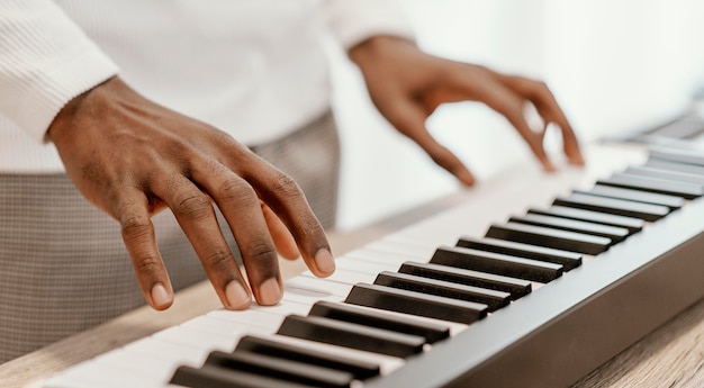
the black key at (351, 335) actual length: 0.085 m.
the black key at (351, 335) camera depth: 0.911 m.
